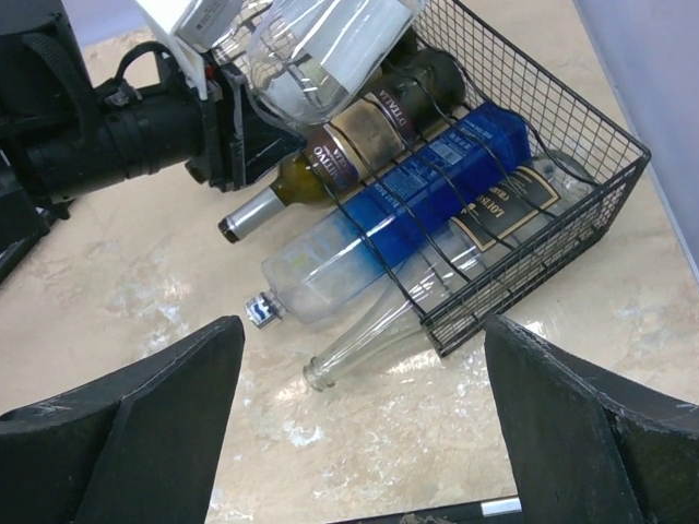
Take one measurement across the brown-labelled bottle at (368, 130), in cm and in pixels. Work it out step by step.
Physical size ~ 29.3 cm
Edge pixels: (228, 239), (455, 64)
Apparent size = sqrt((455 - 228)**2 + (239 - 64)**2) = 287 px
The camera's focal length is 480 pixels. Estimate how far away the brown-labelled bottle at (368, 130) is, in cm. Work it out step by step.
Distance from the camera = focal length * physical size / apparent size = 480 * 29.3 / 287 = 49.0 cm
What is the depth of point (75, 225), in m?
0.62
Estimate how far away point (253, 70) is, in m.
0.37
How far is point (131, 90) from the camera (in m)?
0.31
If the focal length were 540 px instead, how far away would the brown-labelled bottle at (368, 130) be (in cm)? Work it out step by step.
Distance from the camera = focal length * physical size / apparent size = 540 * 29.3 / 287 = 55.1 cm
